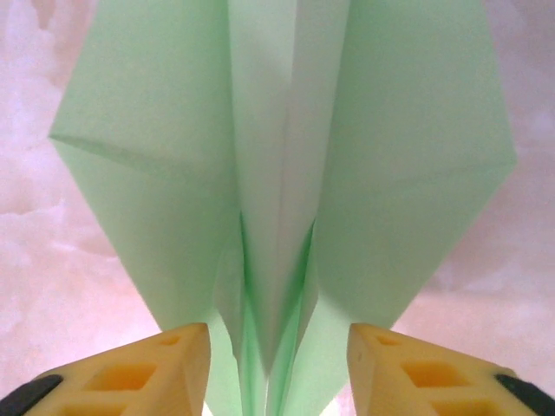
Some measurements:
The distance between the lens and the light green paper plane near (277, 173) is 10.0 cm.
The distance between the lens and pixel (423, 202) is 10.8 cm.
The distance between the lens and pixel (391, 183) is 10.7 cm.
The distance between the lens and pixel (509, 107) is 10.8 cm.
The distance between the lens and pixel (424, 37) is 10.6 cm.
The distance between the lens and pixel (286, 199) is 10.0 cm.
